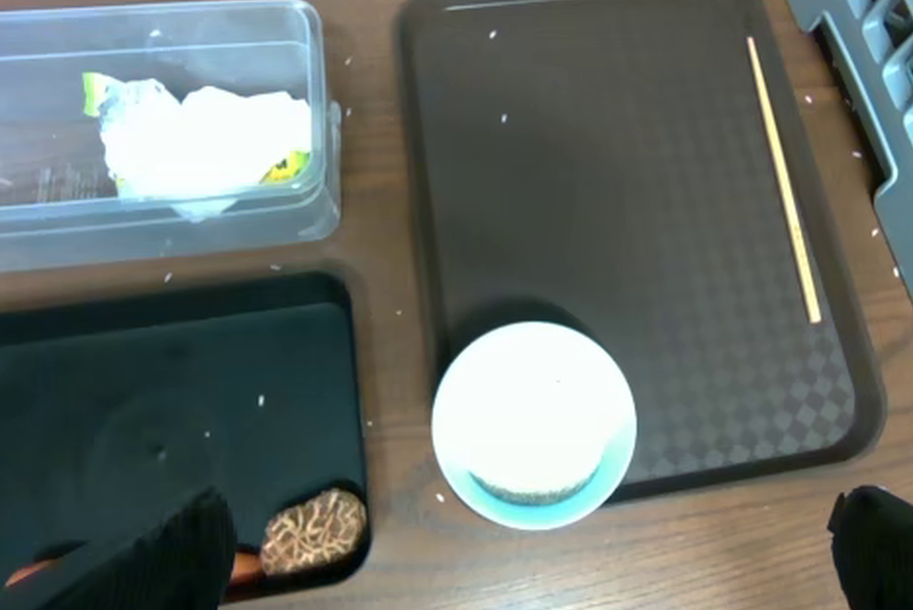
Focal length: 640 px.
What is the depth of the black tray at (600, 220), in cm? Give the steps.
True size ≈ 30.5 cm
Opposite edges: (421, 261), (821, 193)
Size in the image = √((821 − 421)² + (261 − 193)²) = 406 px
Depth = focal length × true size / size in the image = 640 × 30.5 / 406 = 48.1 cm
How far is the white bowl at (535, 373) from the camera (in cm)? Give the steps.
True size ≈ 12.1 cm
Opposite edges: (534, 322), (534, 528)
Size in the image = 528 − 322 = 206 px
Depth = focal length × true size / size in the image = 640 × 12.1 / 206 = 37.6 cm
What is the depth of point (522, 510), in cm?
38.4
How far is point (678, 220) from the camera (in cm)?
47.1
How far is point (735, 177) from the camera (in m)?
0.484
